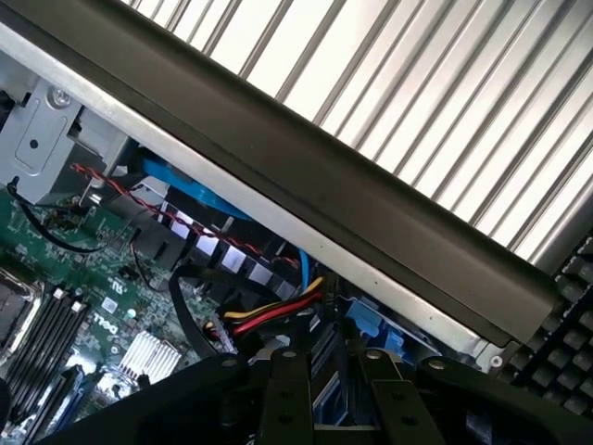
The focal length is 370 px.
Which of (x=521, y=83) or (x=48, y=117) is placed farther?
(x=521, y=83)

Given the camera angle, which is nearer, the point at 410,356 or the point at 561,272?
the point at 410,356

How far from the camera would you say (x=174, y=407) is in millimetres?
83

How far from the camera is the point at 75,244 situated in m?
0.337

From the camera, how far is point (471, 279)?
0.503 ft

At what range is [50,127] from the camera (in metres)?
0.241

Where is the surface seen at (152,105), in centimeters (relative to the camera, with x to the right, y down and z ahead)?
(-6.4, -5.4, 16.1)

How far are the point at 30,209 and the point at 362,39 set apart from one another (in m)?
0.342

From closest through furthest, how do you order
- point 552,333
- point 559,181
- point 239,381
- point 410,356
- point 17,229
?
point 239,381
point 410,356
point 552,333
point 559,181
point 17,229

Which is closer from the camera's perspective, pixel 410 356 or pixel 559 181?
pixel 410 356

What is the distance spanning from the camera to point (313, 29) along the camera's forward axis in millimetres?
320

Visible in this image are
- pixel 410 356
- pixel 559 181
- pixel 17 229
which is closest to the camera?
pixel 410 356

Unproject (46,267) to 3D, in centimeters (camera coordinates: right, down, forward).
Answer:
(-23.7, 3.9, 34.3)

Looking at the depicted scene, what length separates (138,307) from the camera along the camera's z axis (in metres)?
0.337

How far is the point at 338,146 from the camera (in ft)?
0.524

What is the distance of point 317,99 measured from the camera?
1.070 feet

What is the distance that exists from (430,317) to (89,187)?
17.0 centimetres

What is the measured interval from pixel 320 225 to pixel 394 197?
0.034 metres

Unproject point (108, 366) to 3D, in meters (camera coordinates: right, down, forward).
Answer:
(-0.179, 0.134, 0.346)

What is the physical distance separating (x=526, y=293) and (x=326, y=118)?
0.226m

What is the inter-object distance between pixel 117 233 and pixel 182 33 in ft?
0.628

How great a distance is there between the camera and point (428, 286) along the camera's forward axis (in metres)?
0.156

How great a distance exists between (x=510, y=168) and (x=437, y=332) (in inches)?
8.77
